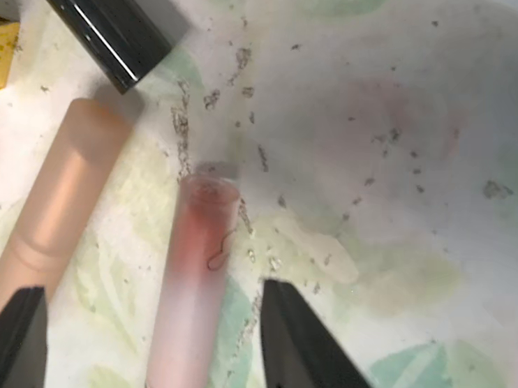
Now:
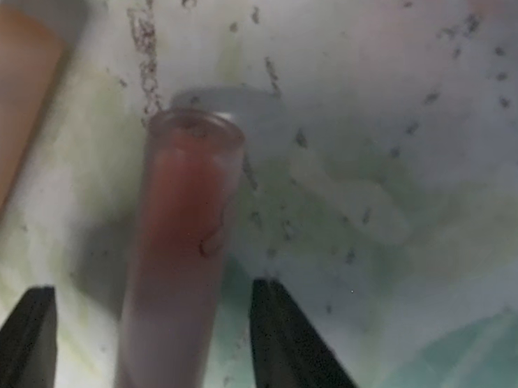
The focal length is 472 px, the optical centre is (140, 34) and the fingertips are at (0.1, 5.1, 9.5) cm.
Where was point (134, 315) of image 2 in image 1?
[164, 313]
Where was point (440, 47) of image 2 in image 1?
[374, 148]
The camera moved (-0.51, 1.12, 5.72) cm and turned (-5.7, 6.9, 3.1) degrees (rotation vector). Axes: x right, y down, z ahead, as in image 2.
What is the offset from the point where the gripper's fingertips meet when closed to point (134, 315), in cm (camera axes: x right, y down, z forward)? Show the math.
Same point in image 1: (164, 313)
Lens distortion: small, but non-square pixels can throw off triangulation
Depth by eye ≈ 8.8 cm
Right of the camera ≈ -0.1 cm
Down from the camera ≈ 4.9 cm
From the fingertips = (right, down, depth) - fingertips = (-0.1, 4.9, 8.8) - (0.1, 5.1, 9.5) = (-0.2, -0.2, -0.7) cm
Would the fingertips close on that exact spot? yes
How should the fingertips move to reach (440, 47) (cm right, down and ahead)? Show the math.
Same point in image 1: (374, 148)
Lens distortion: small
Corrected for the turn = (374, 148) rotated by (5.7, -6.9, -3.1) degrees = (308, 84)
Disparity in x = 308 - 440 = -132 px
Pixels from centre = 308 - 140 = 168 px
Depth = (focal length × move right - pixels from centre × move ahead) / disparity = (472 × (-0.51) - 168 × 5.72) / (-132) = (-240.72 - 960.96) / (-132) = -1201.68 / (-132) = 9.1 cm
Right of the camera = (x - centre x) × depth / focal length = (440 - 140) × 9.1 / 472 = 5.8 cm
Down from the camera = (y - centre y) × depth / focal length = (47 - 34) × 9.1 / 472 = 0.3 cm
From the fingertips = (right, down, depth) - fingertips = (5.8, 0.3, 9.1) - (0.1, 5.1, 9.5) = (5.7, -4.8, -0.4) cm
Would the fingertips close on that exact spot? no
